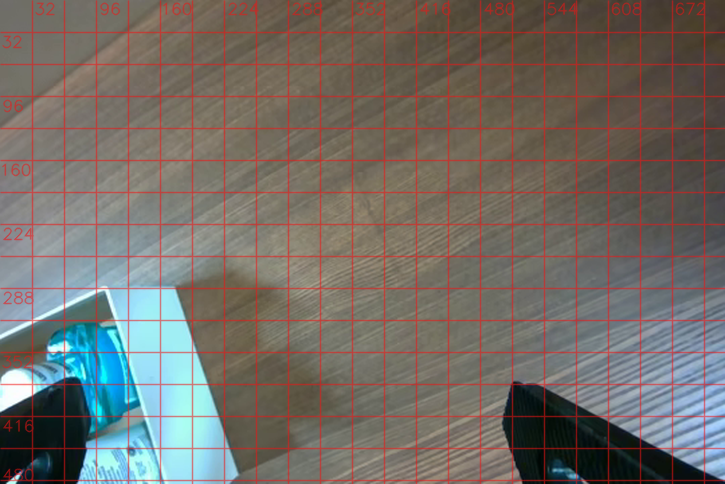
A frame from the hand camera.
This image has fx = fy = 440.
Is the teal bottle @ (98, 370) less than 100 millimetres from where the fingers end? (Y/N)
N
